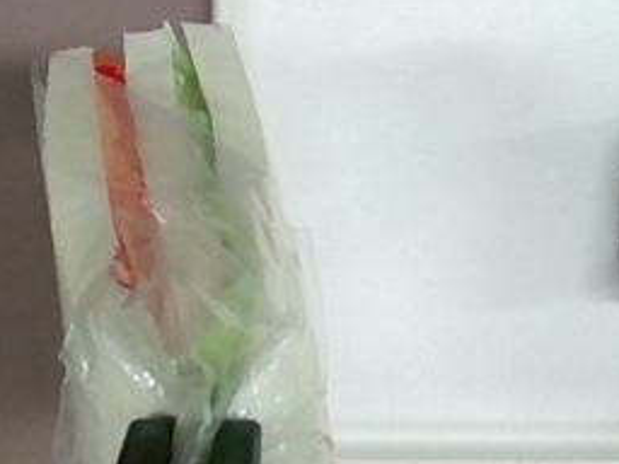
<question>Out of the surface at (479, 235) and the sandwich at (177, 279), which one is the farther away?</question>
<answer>The surface at (479, 235) is further.</answer>
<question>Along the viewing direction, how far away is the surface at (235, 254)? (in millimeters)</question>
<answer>Approximately 188 mm.</answer>
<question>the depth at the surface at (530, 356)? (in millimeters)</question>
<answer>I'd estimate 429 mm.</answer>
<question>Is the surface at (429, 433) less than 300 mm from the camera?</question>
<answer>No.</answer>
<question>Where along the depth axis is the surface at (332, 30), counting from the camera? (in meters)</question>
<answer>0.37 m, roughly.</answer>
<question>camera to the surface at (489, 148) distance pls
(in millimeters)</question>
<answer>Roughly 390 mm.</answer>
